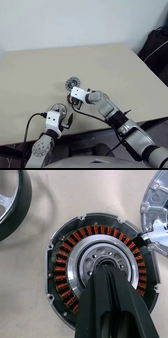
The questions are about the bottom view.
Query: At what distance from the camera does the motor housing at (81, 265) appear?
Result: 9.8 cm
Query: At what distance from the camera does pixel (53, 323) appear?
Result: 10.5 cm
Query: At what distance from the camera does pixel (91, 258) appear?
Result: 10.1 cm
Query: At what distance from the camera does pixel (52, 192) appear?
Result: 13.4 cm
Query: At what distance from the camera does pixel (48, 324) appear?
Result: 10.4 cm
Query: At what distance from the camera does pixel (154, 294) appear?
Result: 10.2 cm
